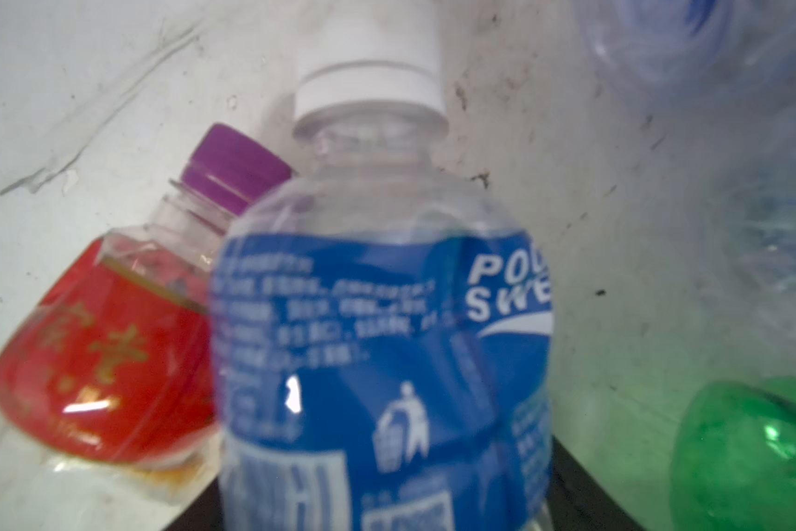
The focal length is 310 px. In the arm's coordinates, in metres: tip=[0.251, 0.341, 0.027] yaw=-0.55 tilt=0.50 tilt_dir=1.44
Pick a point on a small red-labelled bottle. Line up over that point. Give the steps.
Small red-labelled bottle: at (101, 377)
Spot straight below the gripper: (399, 407)
Offset right in the picture ≈ -0.049 m
Offset up in the picture ≈ 0.026 m
Picture right, in the arm's axes = (cos(yaw), sin(yaw)) = (cos(-0.55), sin(-0.55)) = (0.853, -0.523)
Picture up, in the arm's axes = (-sin(yaw), cos(yaw)) = (0.523, 0.853)
Move = offset right × picture right + offset up × picture up = -0.049 × (0.853, -0.523) + 0.026 × (0.523, 0.853) = (-0.028, 0.048) m
Goal = tip + move = (0.251, 0.341) + (-0.028, 0.048) = (0.223, 0.389) m
Distance to move = √((-0.028)² + 0.048²) = 0.056 m
Lined up before moving (within 0.02 m)? 0.056 ≥ 0.02, so no
